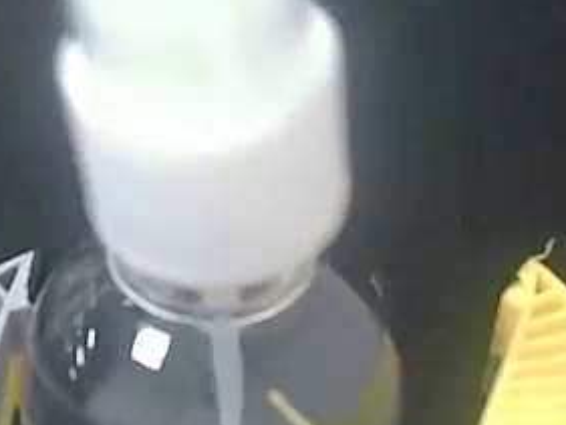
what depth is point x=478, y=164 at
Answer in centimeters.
Roughly 27.0cm from the viewpoint.
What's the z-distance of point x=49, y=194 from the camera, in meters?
Maybe 0.247m.
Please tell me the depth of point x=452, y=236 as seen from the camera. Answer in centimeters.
It's roughly 24.8cm from the lens.
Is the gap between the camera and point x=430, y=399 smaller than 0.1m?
no
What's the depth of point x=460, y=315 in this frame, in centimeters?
I'd estimate 22.8cm.
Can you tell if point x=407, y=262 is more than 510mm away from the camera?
no
